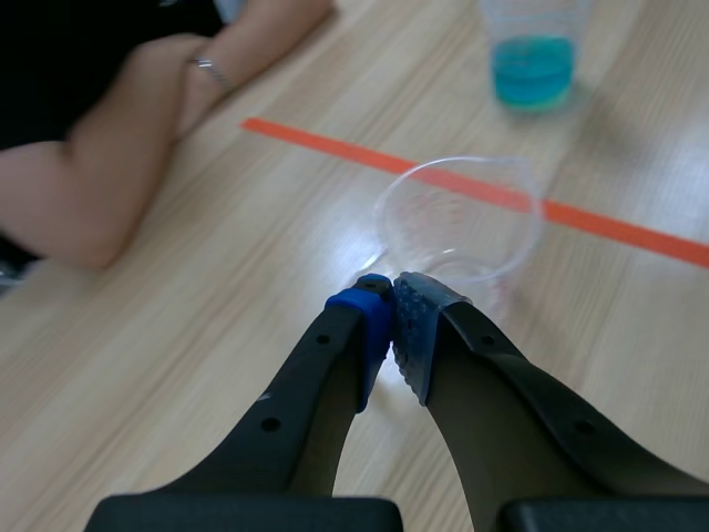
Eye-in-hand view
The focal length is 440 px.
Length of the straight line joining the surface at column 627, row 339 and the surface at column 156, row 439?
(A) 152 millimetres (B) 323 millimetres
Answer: (B)
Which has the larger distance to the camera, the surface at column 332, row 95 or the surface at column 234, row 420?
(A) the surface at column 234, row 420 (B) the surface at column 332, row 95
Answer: (B)
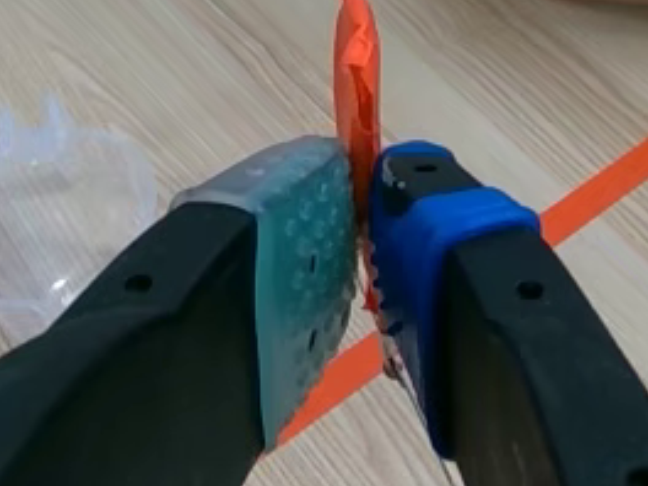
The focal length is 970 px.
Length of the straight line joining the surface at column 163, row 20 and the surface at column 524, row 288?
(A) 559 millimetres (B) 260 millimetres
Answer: (A)
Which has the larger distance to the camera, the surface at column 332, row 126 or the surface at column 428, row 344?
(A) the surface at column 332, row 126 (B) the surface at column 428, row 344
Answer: (A)
